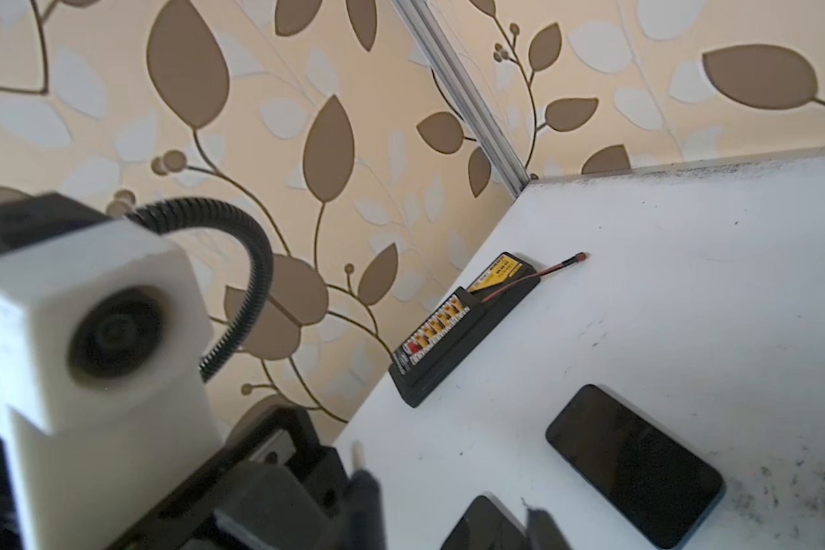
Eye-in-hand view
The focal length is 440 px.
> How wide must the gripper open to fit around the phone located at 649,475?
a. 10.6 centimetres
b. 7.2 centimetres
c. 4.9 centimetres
b.
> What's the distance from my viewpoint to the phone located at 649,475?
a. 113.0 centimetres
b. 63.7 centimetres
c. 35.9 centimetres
c.
